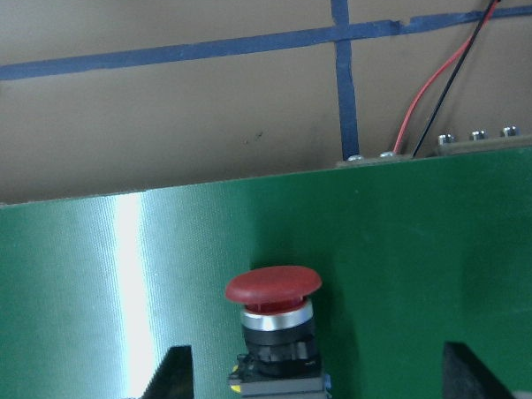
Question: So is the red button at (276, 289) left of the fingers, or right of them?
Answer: left

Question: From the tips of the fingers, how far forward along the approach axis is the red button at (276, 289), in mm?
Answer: 12 mm

